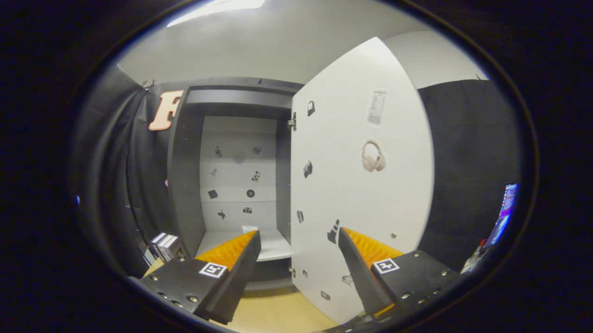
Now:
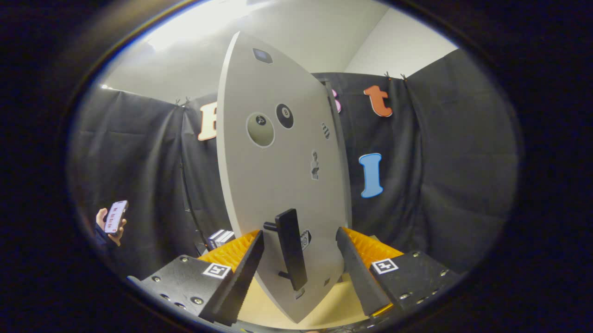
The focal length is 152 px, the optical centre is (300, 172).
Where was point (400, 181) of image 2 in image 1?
hidden
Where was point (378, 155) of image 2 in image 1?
hidden
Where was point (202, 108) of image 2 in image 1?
[163, 95]
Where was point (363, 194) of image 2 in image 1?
hidden
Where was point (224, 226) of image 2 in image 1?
[166, 229]
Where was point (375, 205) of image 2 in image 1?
hidden
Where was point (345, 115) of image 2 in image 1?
hidden
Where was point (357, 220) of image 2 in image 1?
hidden
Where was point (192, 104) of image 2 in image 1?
[155, 88]
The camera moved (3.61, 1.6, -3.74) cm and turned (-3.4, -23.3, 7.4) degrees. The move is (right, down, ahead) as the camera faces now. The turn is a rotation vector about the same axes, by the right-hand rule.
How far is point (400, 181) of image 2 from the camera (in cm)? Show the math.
Match in image 1: hidden, so can't triangulate
Estimated depth ≈ 85.5 cm
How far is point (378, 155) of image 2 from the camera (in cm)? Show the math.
Match in image 1: hidden, so can't triangulate
Estimated depth ≈ 87.5 cm
